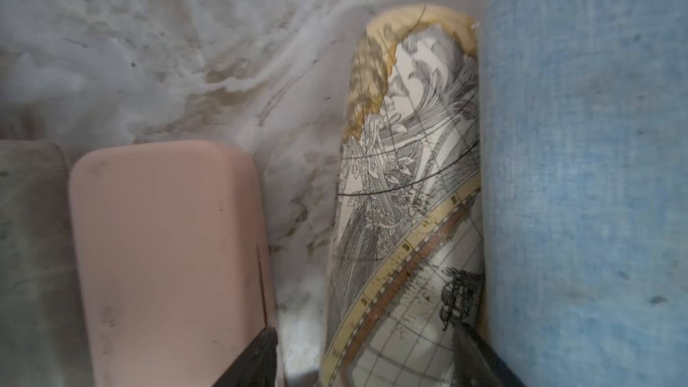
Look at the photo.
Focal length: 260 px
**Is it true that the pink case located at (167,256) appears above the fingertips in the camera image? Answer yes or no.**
yes

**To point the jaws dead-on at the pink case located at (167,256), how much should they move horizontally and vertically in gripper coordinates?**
left by 0.077 metres, up by 0.021 metres

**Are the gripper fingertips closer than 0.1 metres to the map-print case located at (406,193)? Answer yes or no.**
yes

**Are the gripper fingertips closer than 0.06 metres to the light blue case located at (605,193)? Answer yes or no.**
no

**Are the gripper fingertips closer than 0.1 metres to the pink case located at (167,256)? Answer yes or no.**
yes

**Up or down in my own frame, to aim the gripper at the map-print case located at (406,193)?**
up

